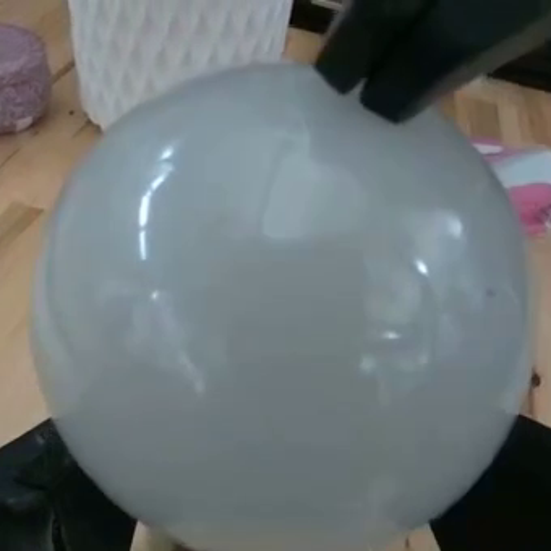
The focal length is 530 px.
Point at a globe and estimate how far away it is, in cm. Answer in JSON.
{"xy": [281, 300], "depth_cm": 5.5}
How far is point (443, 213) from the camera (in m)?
0.057
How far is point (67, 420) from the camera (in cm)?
6.6
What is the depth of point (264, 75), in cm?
6.1
